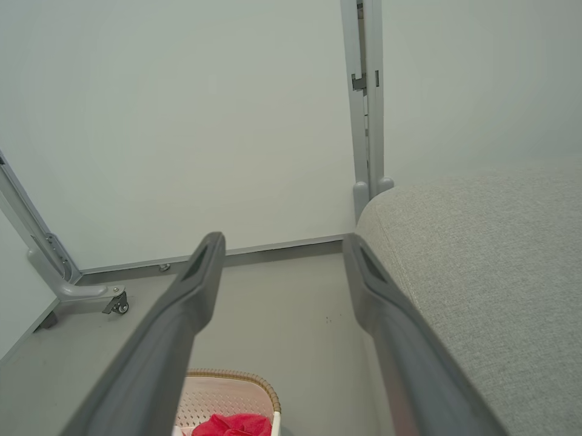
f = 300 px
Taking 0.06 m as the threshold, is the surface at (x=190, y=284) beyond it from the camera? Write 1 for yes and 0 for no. 1
